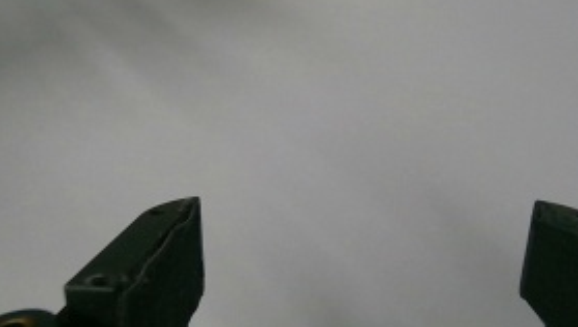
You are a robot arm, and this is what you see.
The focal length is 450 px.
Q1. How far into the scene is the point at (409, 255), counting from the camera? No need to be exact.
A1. It's about 18 cm away.

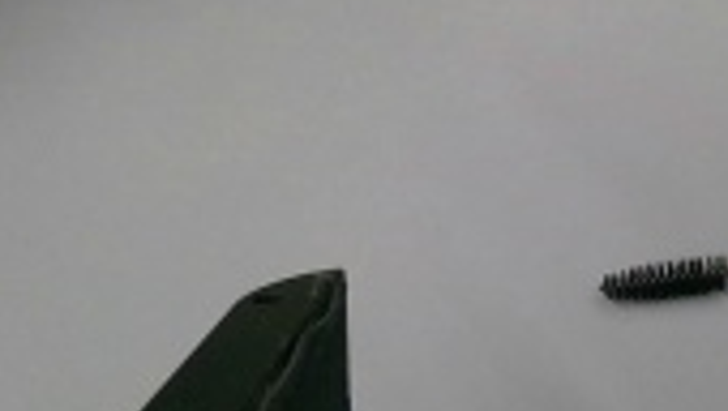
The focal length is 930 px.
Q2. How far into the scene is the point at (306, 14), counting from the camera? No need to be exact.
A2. It's about 27 cm away.

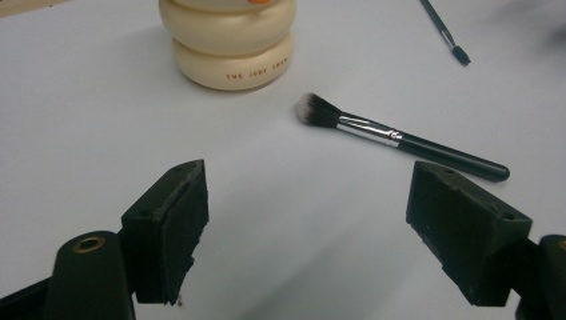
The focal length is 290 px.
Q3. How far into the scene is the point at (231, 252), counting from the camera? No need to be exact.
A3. It's about 16 cm away.

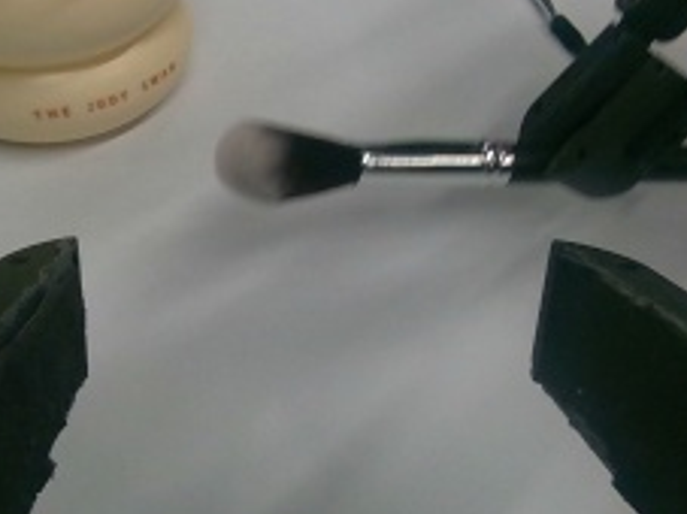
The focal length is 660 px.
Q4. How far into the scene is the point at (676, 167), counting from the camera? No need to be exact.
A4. It's about 22 cm away.

